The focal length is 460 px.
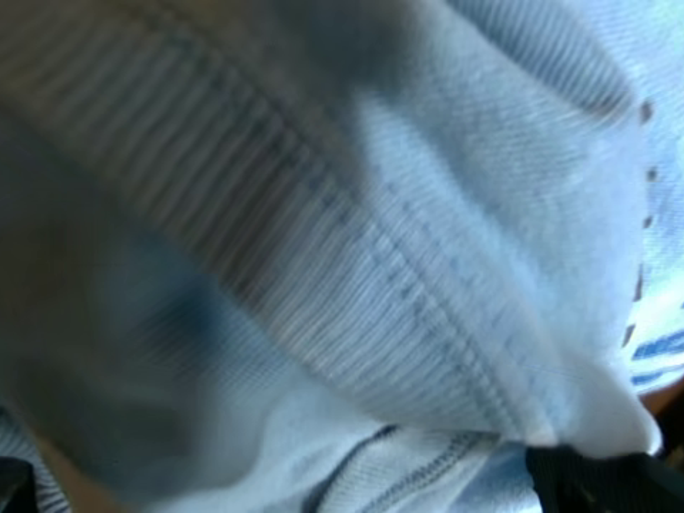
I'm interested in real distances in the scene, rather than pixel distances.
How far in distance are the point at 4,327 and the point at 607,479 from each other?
0.095 m

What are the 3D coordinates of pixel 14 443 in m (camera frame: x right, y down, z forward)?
(-0.053, 0.030, 0.070)

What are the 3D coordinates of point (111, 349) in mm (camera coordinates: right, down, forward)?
(-34, 14, 67)

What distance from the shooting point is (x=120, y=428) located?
0.070 m

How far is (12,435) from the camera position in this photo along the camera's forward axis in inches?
2.75

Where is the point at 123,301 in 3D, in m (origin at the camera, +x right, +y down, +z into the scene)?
(-0.032, 0.007, 0.065)

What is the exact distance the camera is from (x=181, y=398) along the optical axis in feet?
0.228

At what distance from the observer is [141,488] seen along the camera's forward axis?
7.2cm

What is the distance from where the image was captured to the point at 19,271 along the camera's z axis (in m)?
0.064

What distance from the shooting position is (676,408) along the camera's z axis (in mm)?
314

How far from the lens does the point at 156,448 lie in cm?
7.1

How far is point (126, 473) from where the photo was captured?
7.1cm

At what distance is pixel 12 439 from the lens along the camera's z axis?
0.070m
